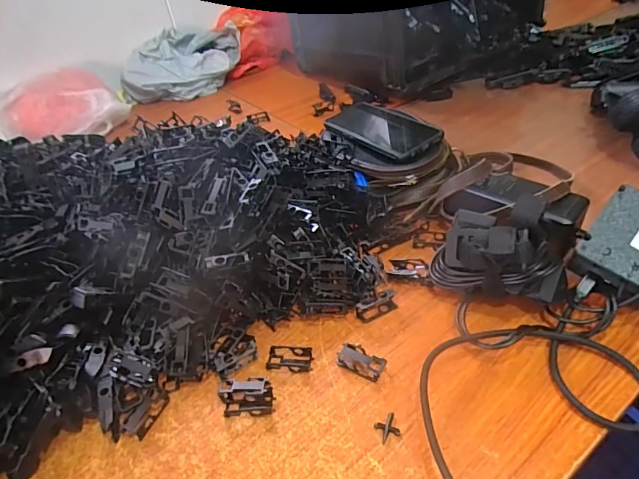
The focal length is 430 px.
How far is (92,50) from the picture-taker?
0.895 metres

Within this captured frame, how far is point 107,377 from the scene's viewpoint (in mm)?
364

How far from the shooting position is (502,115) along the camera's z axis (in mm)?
694

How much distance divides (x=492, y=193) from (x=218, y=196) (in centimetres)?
27.8

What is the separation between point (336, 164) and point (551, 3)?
1.148 metres

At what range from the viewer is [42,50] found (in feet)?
2.761

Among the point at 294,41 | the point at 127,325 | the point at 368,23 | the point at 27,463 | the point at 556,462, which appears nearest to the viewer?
the point at 556,462

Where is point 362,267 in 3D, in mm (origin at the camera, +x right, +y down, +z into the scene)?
(42, 27, 415)

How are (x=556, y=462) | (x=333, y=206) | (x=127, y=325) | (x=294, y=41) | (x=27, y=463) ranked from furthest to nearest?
(x=294, y=41), (x=333, y=206), (x=127, y=325), (x=27, y=463), (x=556, y=462)

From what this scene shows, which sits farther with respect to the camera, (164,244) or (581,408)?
(164,244)

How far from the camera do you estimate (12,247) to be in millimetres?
448

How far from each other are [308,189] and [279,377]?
0.694 ft

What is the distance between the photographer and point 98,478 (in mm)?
315

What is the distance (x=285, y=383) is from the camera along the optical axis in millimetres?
358

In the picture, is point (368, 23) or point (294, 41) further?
point (294, 41)

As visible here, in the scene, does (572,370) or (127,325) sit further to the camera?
(127,325)

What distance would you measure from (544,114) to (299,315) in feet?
1.771

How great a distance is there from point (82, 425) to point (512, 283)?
0.374 metres

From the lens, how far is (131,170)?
17.64 inches

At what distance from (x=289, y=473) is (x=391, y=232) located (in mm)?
259

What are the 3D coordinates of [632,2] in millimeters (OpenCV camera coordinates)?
(815, -617, 1108)

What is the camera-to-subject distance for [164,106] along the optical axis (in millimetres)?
898

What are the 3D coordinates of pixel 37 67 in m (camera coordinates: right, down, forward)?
(-0.563, -0.343, 0.847)
